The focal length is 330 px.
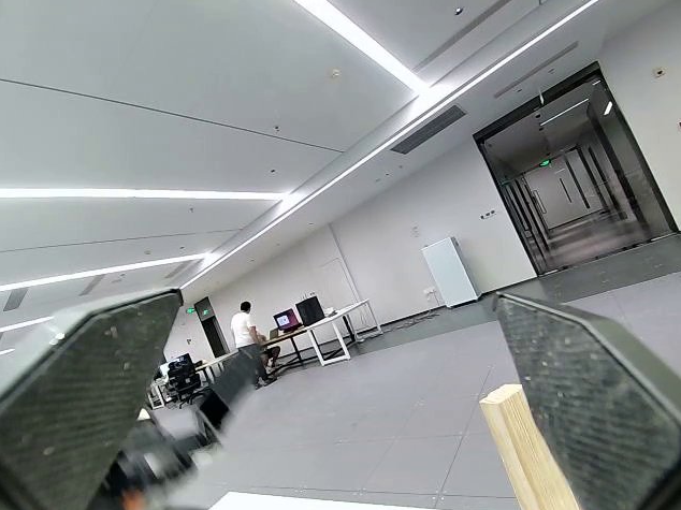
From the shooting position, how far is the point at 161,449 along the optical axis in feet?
0.572

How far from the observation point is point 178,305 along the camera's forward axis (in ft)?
0.301

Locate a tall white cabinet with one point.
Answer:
(451, 273)

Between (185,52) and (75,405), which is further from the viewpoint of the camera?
(185,52)

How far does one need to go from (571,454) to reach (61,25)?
7.529 ft

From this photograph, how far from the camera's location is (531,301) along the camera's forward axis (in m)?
0.078

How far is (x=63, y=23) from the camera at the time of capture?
1546 mm

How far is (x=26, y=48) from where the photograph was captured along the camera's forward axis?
1560mm

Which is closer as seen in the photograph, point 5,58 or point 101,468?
point 101,468

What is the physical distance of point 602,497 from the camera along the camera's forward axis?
0.175 ft

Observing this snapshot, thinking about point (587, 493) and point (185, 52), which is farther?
point (185, 52)

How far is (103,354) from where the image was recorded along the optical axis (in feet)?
0.208

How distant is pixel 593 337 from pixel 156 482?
0.676ft

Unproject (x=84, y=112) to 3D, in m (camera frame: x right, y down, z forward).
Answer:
(-1.557, -0.866, 2.029)

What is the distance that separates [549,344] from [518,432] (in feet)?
0.637

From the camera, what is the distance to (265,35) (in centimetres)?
210.0

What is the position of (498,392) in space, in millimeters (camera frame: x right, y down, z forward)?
(117, 102, 235)

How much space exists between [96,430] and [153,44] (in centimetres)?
235.2
